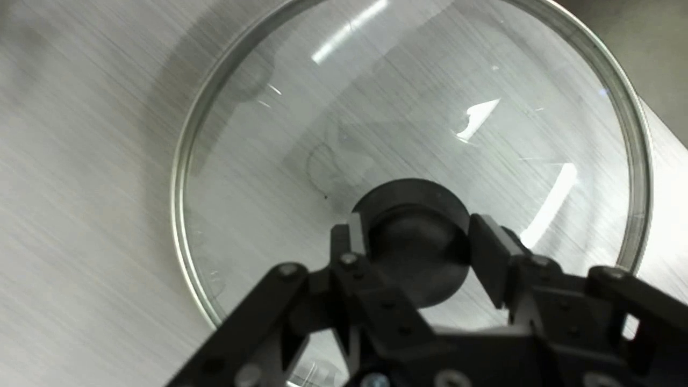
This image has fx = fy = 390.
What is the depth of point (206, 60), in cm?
23.0
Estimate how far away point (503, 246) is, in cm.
13.8
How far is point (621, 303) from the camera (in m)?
0.11
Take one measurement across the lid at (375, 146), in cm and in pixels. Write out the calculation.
Real size ≈ 23.8 cm
Endpoints: (173, 173), (640, 111)
Apparent size = sqrt((640 - 173)^2 + (173 - 111)^2) = 471 px
